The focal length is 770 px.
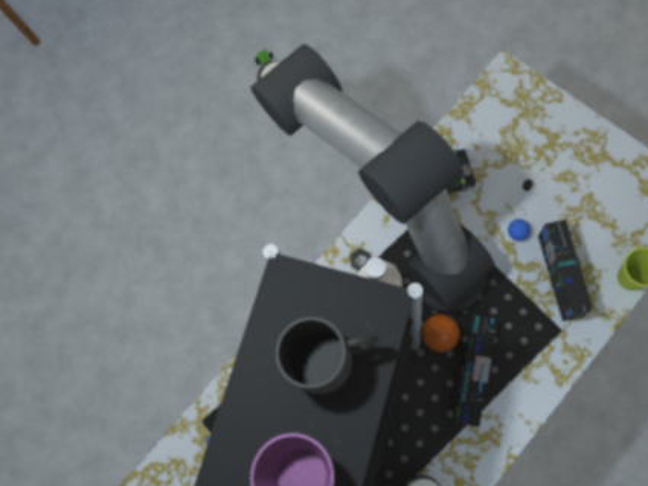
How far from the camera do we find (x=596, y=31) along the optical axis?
229.5 centimetres

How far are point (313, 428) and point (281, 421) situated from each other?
3.9 centimetres

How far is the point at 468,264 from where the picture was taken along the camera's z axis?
1302 millimetres

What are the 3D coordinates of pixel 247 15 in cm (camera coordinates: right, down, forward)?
(-24.4, -73.0, 244.3)

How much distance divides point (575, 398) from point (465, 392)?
2.650ft

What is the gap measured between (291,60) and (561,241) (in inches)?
22.55

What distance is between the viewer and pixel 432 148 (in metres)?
1.072

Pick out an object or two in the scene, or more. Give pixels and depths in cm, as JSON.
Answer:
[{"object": "ball", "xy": [441, 332], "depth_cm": 136.0}, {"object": "box", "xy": [476, 370], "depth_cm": 136.4}, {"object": "cup", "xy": [641, 268], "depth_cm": 140.5}]

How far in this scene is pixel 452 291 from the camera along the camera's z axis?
51.39 inches

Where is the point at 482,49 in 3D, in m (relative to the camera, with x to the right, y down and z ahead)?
(0.487, -0.594, 2.321)

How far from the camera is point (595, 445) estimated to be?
1.997 metres

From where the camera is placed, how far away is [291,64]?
48.47 inches

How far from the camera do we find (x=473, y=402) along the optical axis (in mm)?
1351

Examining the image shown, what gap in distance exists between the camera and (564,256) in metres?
1.349
